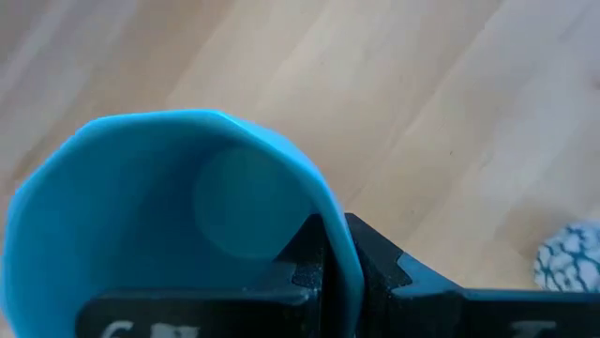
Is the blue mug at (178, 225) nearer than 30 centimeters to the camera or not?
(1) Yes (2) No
1
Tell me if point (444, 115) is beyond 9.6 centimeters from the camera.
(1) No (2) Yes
2
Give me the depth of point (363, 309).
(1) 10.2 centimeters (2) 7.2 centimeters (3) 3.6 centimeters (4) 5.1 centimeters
2
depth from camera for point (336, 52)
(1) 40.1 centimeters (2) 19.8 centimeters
2
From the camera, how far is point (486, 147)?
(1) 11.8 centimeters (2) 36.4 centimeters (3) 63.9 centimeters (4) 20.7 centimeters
4
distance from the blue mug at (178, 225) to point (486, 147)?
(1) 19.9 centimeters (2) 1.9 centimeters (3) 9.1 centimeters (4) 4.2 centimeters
1
